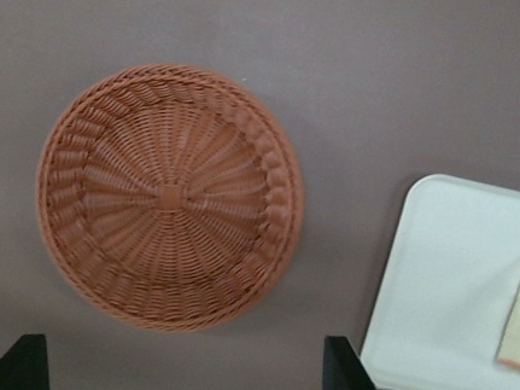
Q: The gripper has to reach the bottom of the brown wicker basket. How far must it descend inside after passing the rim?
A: Approx. 0.047 m.
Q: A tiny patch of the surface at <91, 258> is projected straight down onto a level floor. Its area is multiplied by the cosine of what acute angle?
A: Approx. 55 deg.
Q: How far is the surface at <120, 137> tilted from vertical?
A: Approx. 89 deg.
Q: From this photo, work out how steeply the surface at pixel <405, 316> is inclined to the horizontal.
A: Approx. 0 deg.
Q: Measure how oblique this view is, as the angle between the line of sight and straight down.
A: Approx. 8 deg.
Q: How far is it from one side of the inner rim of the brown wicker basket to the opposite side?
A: Approx. 0.274 m.
